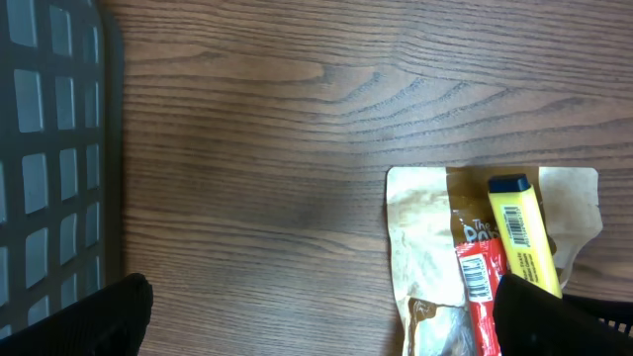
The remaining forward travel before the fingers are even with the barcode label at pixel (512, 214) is 10.4 cm.
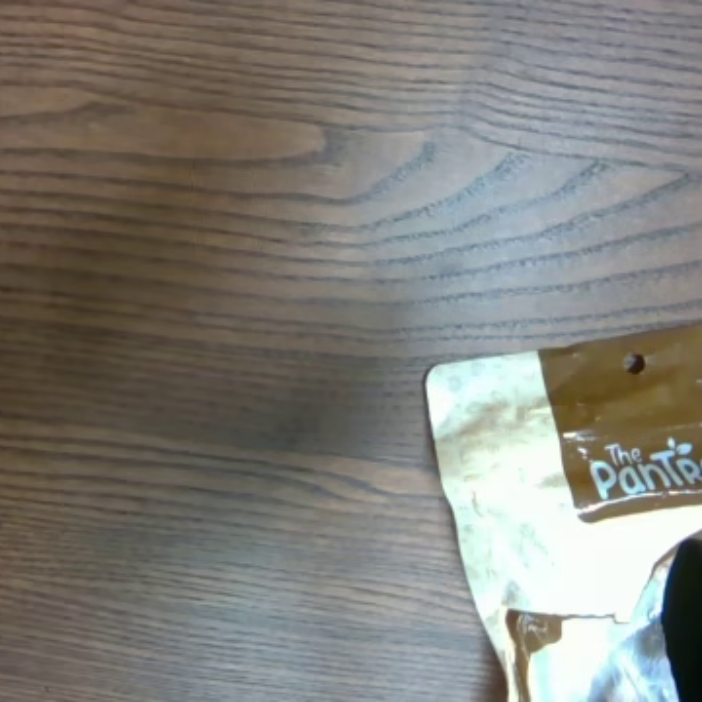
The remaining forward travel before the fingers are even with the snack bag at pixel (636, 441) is 12.6 cm.
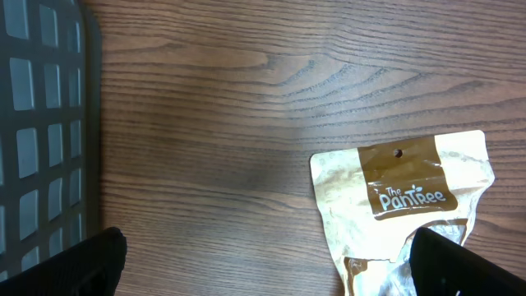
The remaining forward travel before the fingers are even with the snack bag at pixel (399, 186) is 12.6 cm.
